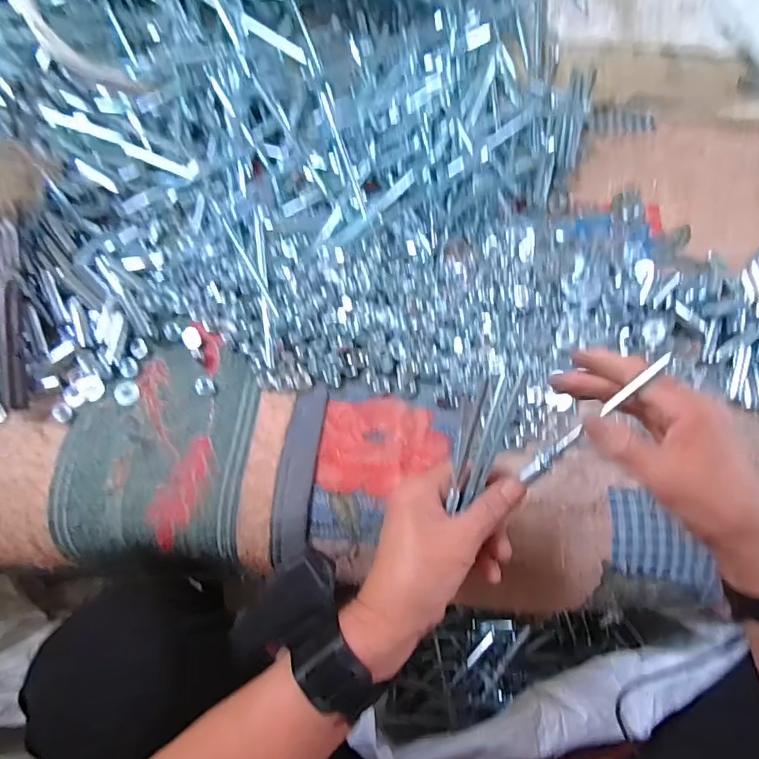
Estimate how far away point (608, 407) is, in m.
0.319
